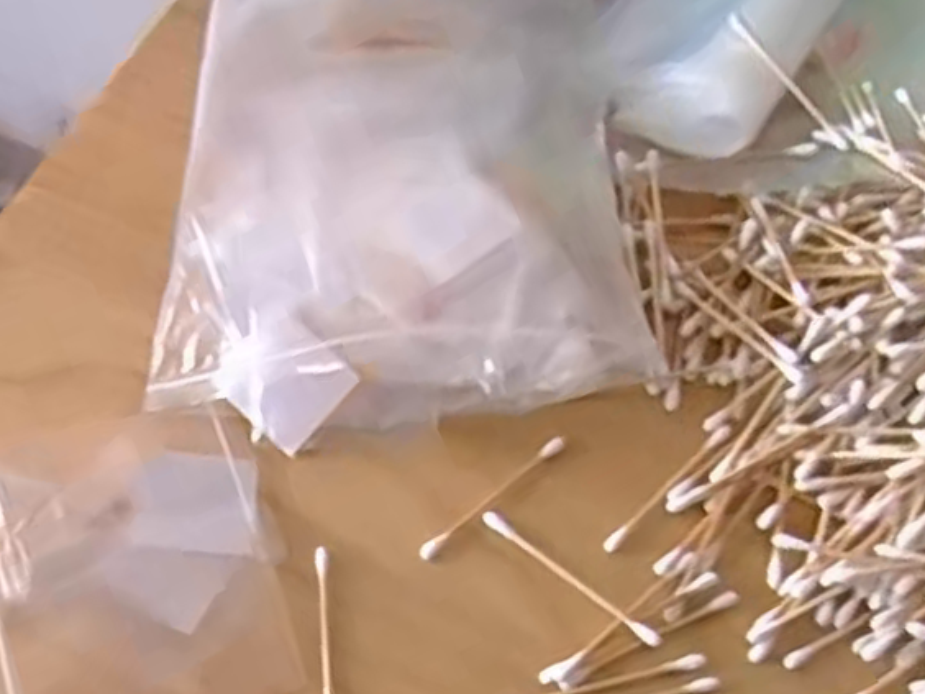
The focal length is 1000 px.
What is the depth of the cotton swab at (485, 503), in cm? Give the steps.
Edges: (420, 559), (565, 439)
Real size ≈ 6.8 cm
Apparent size = √((565 − 420)² + (559 − 439)²) = 188 px
Depth = focal length × real size ÷ apparent size = 1000 × 6.8 ÷ 188 = 36.2 cm
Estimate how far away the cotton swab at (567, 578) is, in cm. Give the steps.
Edges: (484, 514), (658, 645)
Real size ≈ 7.5 cm
Apparent size = √((658 − 484)² + (645 − 514)²) = 218 px
Depth = focal length × real size ÷ apparent size = 1000 × 7.5 ÷ 218 = 34.4 cm
